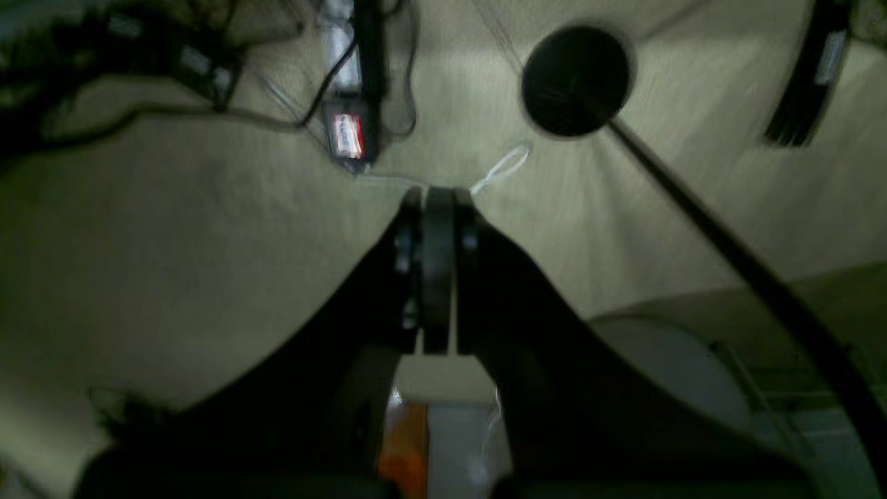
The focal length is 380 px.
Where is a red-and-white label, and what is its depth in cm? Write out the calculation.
Position in the image: (346, 122)
Edges: (347, 114), (350, 157)
Span in the image = √((350 − 347)² + (157 − 114)²) = 43 px
True span ≈ 8.5 cm
Distance = focal length × true span ÷ span in the image = 380 × 8.5 ÷ 43 = 75.1 cm
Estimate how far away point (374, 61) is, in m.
0.703
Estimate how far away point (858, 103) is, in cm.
76.2
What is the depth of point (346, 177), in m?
0.925
